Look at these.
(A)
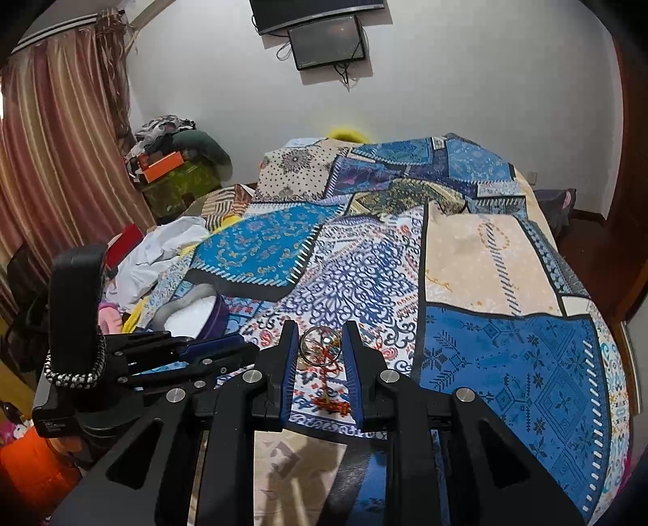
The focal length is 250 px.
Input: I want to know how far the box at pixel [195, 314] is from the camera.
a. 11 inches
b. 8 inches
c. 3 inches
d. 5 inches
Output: a
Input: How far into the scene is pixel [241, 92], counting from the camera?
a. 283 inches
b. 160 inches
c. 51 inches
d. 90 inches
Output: c
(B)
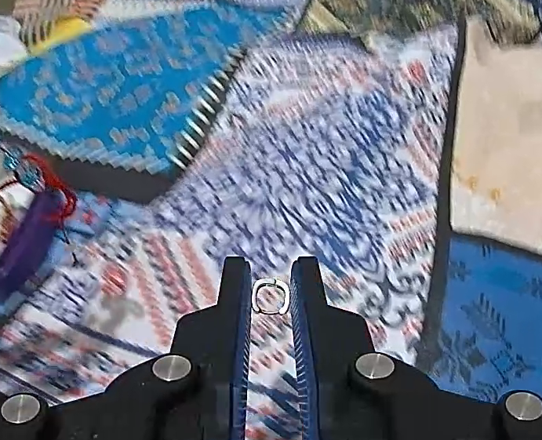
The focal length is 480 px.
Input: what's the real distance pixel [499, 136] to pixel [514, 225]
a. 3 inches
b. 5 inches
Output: a
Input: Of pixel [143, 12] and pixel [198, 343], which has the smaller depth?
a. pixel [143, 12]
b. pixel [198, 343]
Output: b
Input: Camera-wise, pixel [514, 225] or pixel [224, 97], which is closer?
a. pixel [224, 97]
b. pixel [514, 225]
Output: b
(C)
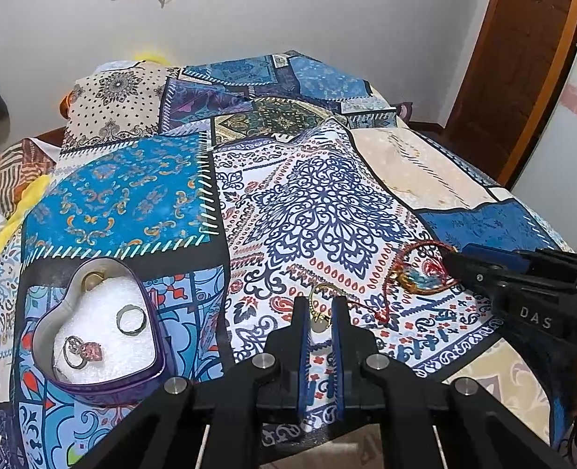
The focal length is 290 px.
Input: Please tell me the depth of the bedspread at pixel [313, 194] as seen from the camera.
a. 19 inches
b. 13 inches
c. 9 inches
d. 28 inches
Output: c
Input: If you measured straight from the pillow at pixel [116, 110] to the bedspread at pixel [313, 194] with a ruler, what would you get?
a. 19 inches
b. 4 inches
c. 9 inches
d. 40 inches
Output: a
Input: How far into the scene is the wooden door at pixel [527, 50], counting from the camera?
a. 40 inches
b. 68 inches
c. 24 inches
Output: a
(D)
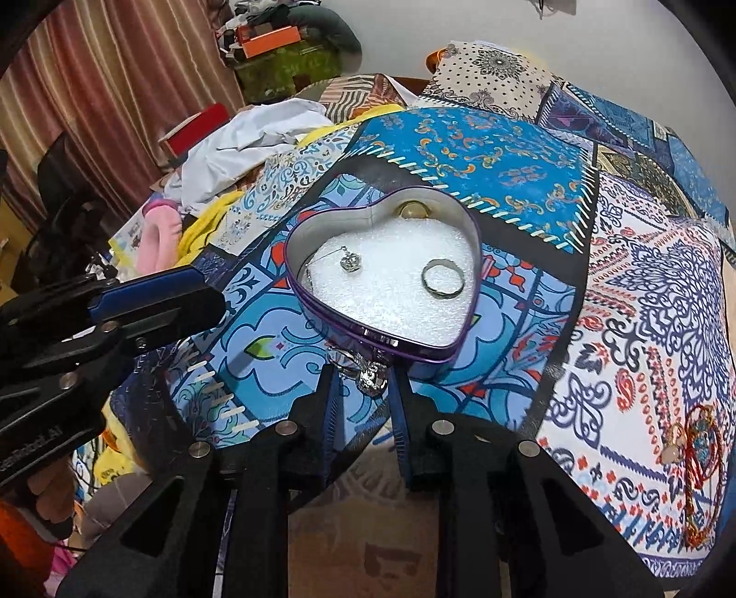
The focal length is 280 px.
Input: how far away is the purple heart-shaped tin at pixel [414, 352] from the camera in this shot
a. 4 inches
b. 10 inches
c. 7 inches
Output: a
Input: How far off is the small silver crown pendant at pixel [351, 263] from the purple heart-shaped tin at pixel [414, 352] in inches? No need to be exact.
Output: 2 inches.
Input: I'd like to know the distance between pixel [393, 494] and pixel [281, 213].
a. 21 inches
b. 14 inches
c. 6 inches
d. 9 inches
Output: d
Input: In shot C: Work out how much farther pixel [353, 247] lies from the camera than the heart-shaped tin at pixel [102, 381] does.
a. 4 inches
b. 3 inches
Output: b
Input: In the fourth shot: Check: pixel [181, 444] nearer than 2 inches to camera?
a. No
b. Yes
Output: a
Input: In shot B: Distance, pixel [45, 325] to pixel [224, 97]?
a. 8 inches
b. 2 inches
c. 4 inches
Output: a
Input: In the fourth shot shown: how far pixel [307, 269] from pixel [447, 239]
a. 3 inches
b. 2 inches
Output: a
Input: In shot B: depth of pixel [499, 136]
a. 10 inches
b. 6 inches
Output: a
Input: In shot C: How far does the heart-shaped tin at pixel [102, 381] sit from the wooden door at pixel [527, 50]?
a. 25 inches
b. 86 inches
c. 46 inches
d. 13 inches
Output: b
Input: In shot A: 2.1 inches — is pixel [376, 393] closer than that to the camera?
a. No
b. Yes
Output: a
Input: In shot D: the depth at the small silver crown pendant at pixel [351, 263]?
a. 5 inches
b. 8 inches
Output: a
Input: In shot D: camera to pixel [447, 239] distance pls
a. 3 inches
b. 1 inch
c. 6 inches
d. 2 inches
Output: c
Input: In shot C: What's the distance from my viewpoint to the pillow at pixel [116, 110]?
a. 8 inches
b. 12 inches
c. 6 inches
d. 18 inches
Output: d
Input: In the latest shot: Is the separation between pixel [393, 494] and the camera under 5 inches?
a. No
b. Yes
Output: b
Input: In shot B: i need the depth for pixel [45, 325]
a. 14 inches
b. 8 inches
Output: b
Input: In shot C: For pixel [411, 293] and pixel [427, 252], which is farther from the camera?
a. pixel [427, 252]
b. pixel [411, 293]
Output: a
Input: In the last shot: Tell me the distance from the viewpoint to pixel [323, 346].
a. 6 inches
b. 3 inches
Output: a
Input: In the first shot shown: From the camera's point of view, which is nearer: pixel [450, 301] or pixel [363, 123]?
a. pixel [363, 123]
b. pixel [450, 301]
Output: b
